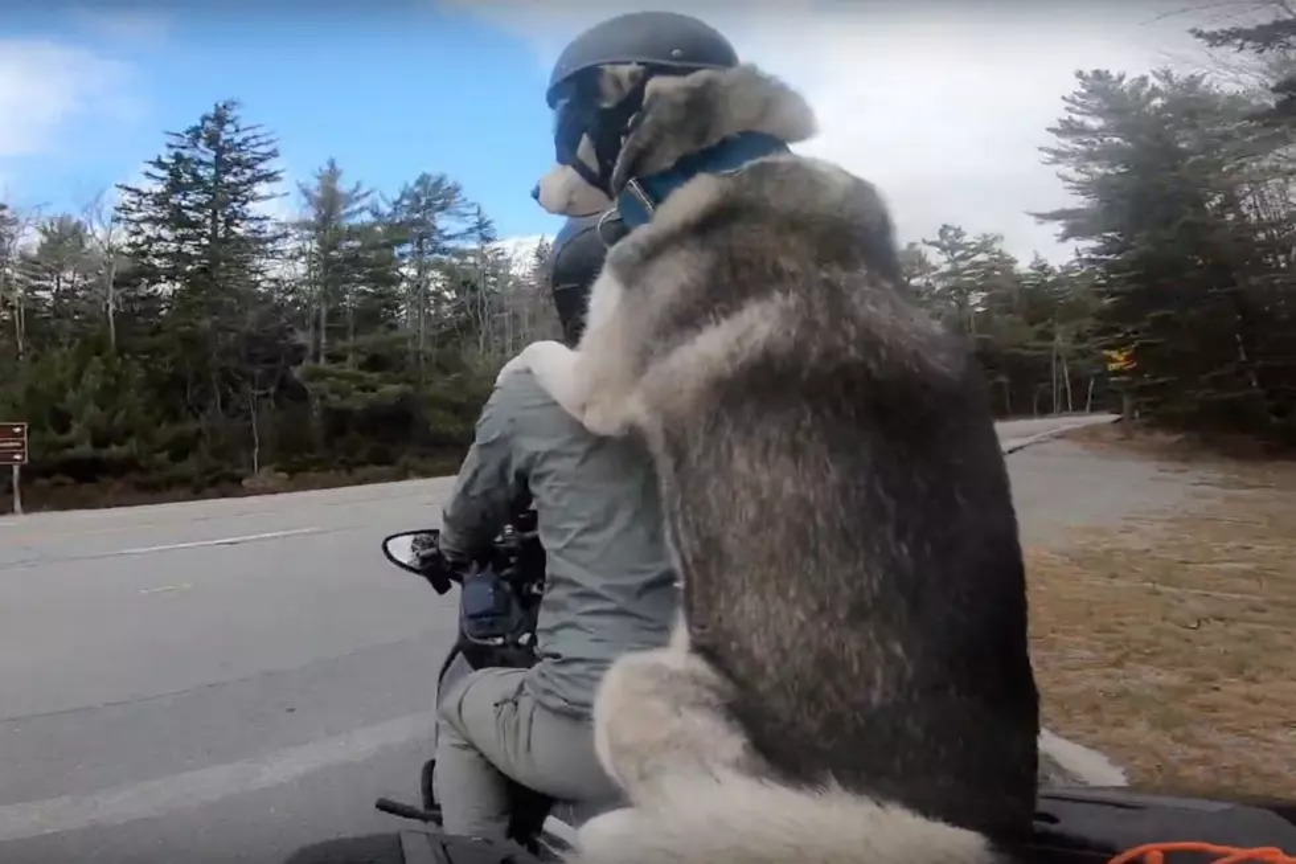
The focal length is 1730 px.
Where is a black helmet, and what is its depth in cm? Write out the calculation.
Pixel: (643, 46)
Edge pixels: (558, 57), (726, 39)
Size in the image = sqrt((726 - 558)^2 + (57 - 39)^2) = 169 px
True size: about 20.0 cm
Depth = focal length * true size / size in the image = 1730 * 20.0 / 169 = 204.7 cm
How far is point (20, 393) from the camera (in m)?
2.189
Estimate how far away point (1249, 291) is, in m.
2.293
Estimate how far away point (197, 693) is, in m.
2.264
